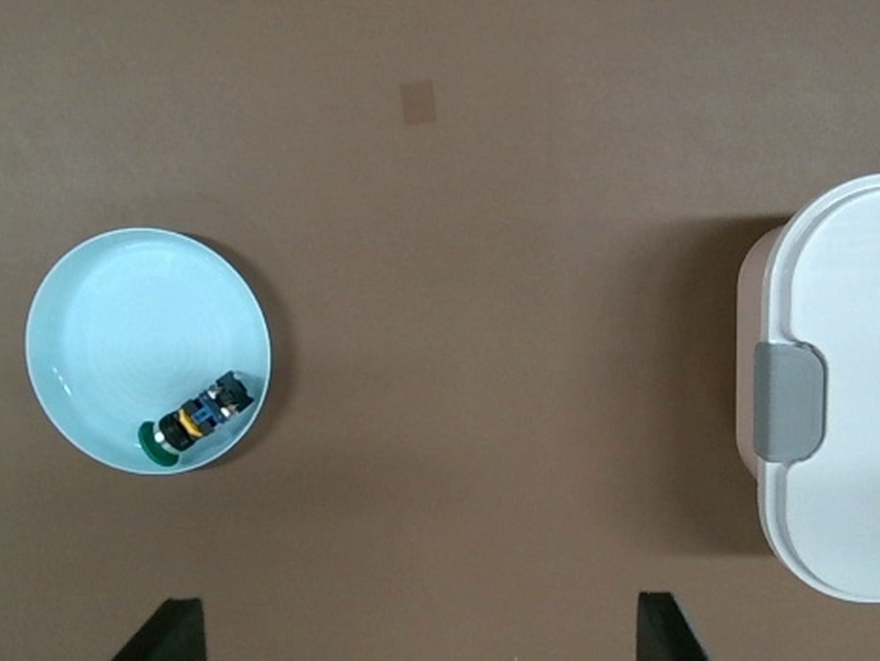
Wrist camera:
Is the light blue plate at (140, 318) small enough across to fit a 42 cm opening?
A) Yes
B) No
A

